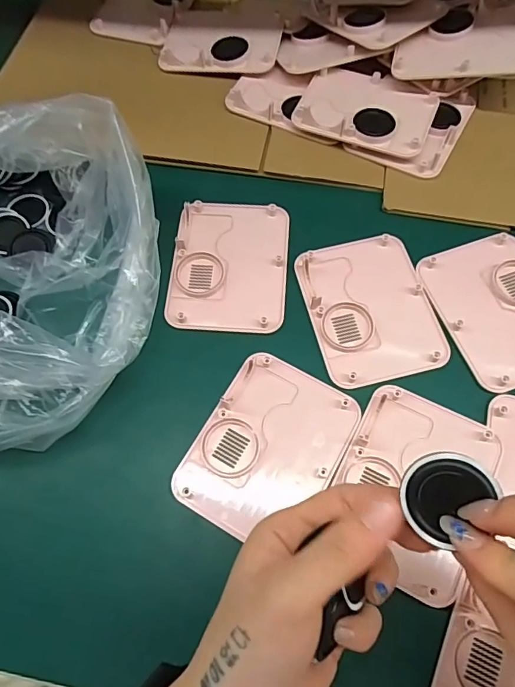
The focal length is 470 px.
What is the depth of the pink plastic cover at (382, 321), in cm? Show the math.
Endpoints: (349, 242), (394, 379)
Actual span: about 11.7 cm
Span in the image = sqrt((394 - 349)^2 + (379 - 242)^2) = 144 px
Depth = focal length * actual span / span in the image = 470 * 11.7 / 144 = 38.2 cm
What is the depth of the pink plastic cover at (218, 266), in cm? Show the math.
Endpoints: (226, 203), (226, 332)
Actual span: about 10.9 cm
Span in the image = 332 - 203 = 129 px
Depth = focal length * actual span / span in the image = 470 * 10.9 / 129 = 39.7 cm
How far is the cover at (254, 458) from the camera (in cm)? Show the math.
Endpoints: (317, 379), (221, 529)
Actual span: about 12.8 cm
Span in the image = sqrt((317 - 221)^2 + (529 - 379)^2) = 178 px
Depth = focal length * actual span / span in the image = 470 * 12.8 / 178 = 33.8 cm
